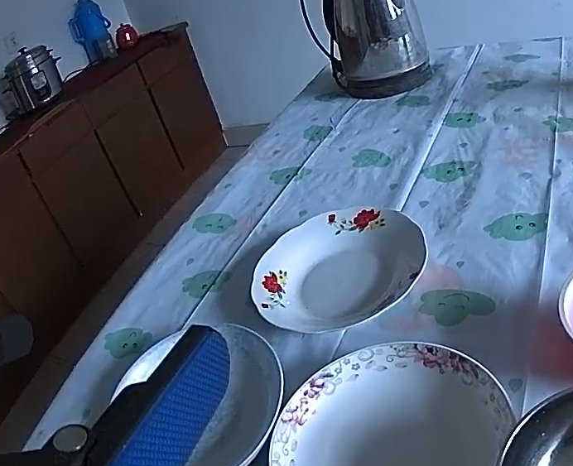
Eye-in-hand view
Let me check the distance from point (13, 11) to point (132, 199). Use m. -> ~1.15m
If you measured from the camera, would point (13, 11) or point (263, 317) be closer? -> point (263, 317)
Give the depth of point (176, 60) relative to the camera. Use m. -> ~2.59m
